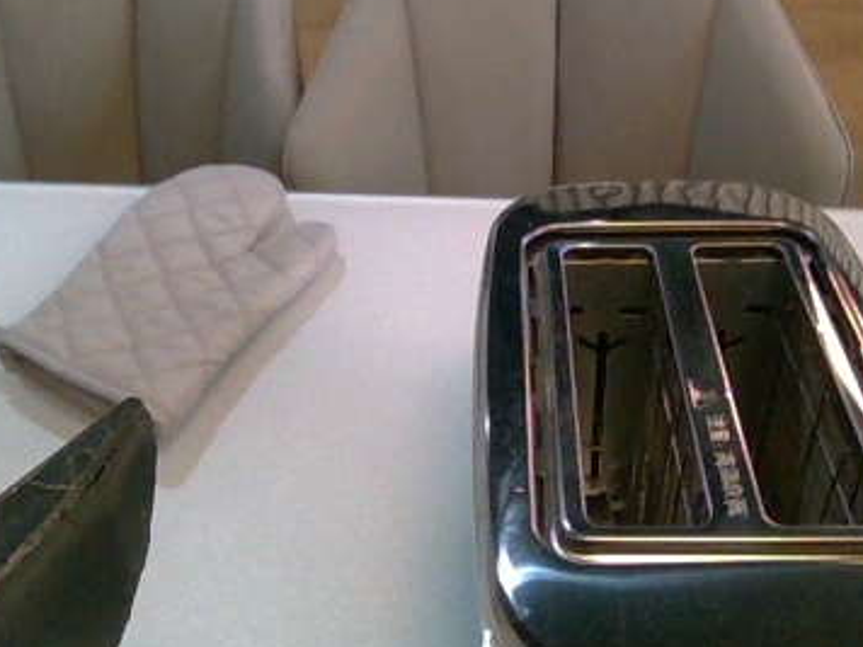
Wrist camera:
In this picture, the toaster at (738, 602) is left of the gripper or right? right
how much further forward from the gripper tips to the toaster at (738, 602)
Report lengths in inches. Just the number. 3.8
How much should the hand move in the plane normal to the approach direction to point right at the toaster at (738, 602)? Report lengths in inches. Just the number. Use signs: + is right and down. [2.5, 5.8]
